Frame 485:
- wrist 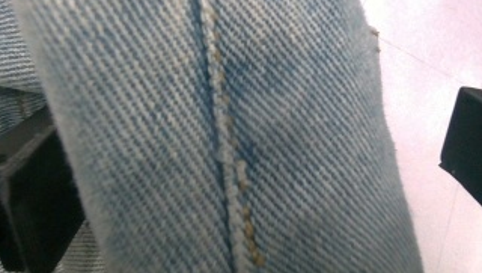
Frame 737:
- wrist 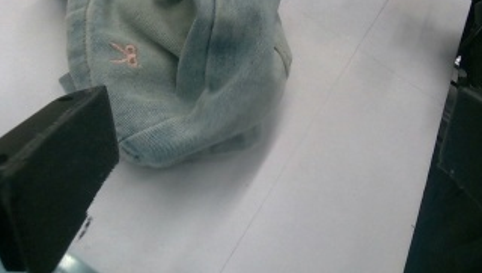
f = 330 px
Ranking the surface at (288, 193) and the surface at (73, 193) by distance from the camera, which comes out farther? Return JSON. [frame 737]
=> {"value": "surface at (288, 193)"}
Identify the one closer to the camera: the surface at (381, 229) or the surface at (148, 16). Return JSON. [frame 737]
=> {"value": "surface at (148, 16)"}
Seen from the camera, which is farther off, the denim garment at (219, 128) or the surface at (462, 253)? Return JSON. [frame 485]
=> {"value": "surface at (462, 253)"}
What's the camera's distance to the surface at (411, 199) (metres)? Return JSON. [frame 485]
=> {"value_m": 0.170}
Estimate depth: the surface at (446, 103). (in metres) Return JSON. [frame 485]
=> {"value_m": 0.193}
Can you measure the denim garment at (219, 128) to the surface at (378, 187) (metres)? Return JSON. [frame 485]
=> {"value_m": 0.028}
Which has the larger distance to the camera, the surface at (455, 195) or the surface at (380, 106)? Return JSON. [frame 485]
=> {"value": "surface at (455, 195)"}
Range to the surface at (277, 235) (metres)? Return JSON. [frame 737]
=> {"value_m": 0.217}
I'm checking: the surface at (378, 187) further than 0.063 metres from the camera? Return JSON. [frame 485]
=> {"value": false}
